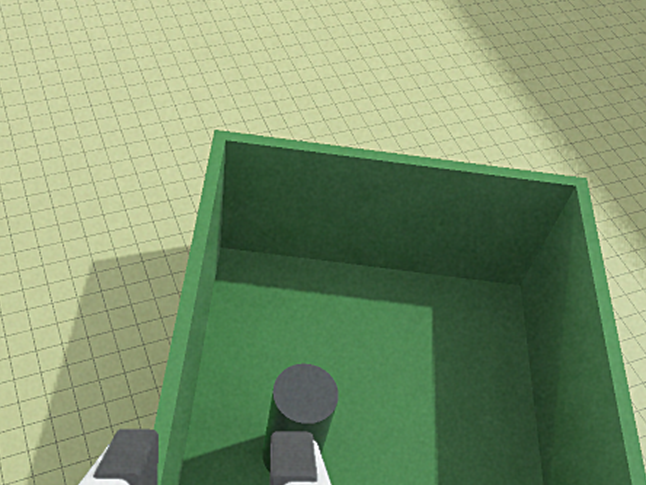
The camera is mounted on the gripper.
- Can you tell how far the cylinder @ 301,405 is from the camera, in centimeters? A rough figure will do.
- 27 cm
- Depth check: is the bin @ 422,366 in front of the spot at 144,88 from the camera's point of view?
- yes
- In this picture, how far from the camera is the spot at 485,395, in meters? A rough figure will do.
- 0.34 m
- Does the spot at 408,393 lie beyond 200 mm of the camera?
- yes
